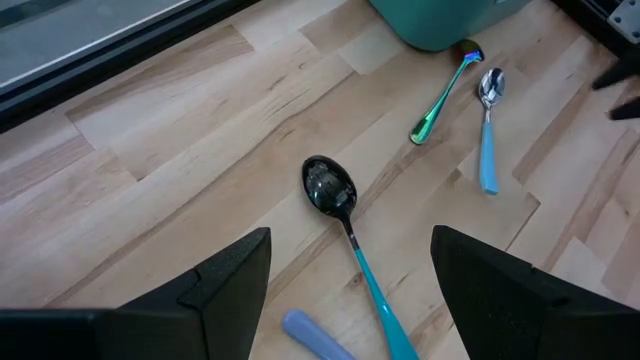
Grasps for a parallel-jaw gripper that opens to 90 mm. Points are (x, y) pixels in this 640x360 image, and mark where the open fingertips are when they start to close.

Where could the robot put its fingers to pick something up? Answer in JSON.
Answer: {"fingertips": [[470, 86], [507, 91]]}

